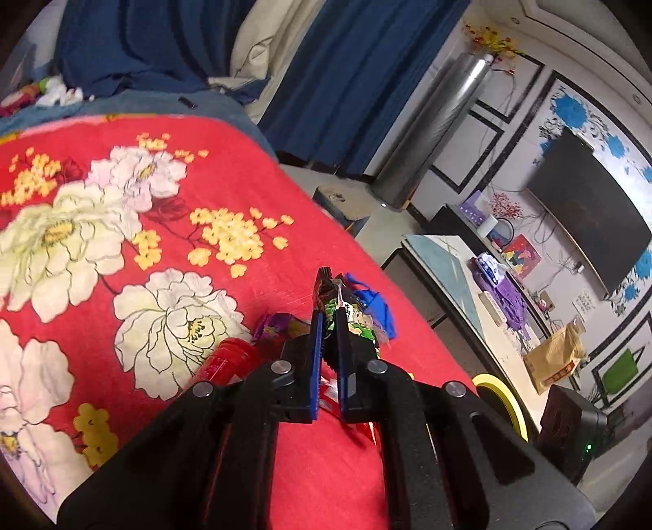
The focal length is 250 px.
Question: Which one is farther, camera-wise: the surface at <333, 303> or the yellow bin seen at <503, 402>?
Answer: The yellow bin seen at <503, 402>.

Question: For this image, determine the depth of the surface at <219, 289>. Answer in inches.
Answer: About 8.0 in.

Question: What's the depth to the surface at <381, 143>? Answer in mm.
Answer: About 2089 mm.

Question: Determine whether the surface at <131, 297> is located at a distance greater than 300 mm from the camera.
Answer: No.

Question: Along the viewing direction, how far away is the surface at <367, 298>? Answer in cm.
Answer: About 25.1 cm.

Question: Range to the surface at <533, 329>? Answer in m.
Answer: About 1.301 m.

